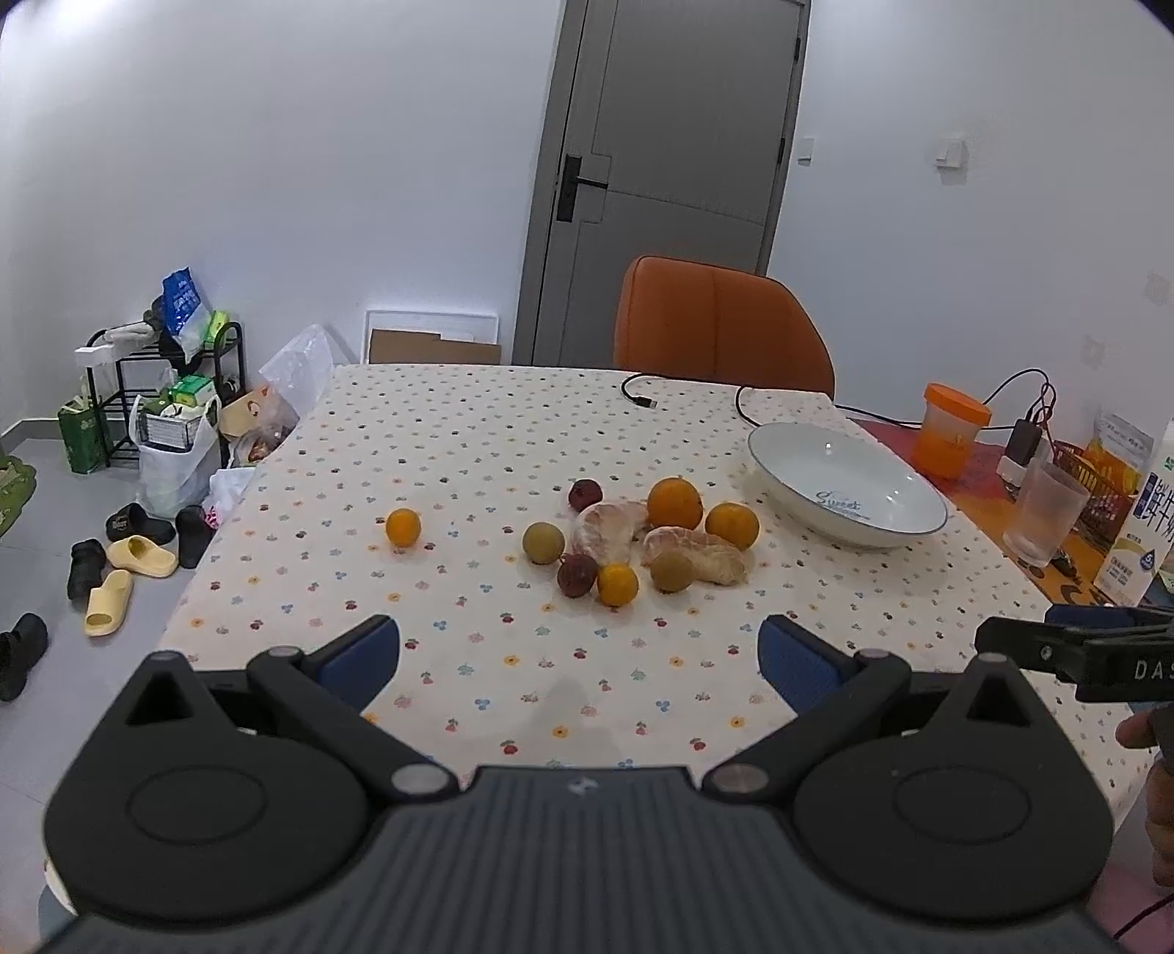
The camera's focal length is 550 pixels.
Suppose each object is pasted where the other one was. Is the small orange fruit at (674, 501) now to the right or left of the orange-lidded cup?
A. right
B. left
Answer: A.
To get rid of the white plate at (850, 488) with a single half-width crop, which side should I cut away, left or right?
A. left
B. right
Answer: B.
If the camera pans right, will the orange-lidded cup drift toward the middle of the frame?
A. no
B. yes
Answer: B.
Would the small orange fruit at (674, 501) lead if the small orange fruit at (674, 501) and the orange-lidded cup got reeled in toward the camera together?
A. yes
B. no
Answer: A.
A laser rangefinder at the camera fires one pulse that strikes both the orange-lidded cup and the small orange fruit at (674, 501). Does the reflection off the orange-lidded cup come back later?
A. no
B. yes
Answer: B.
